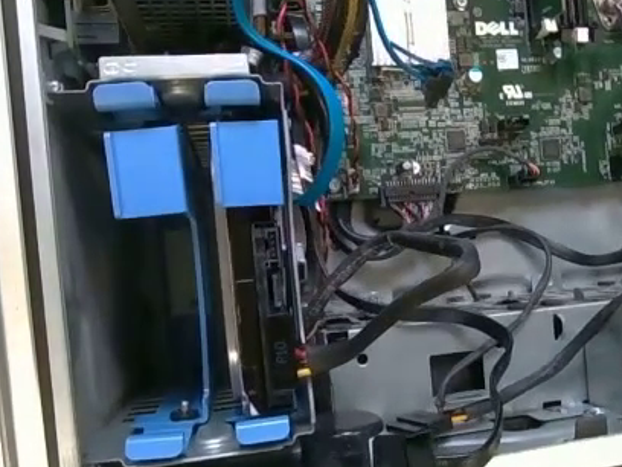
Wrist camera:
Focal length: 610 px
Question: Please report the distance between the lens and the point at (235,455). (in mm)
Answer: In this image, the depth of the point at (235,455) is roughly 183 mm.

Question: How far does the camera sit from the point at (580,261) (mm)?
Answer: The point at (580,261) has a depth from the camera of 333 mm.

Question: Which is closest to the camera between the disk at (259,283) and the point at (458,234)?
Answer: The nearer to the camera, of the disk at (259,283) and the point at (458,234), is the disk at (259,283).

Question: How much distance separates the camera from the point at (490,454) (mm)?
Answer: The z-distance from the camera to the point at (490,454) is 181 mm.

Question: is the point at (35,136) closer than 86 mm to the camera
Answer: no

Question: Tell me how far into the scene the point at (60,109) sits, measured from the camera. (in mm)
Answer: By my estimate, the point at (60,109) is 185 mm from the camera.

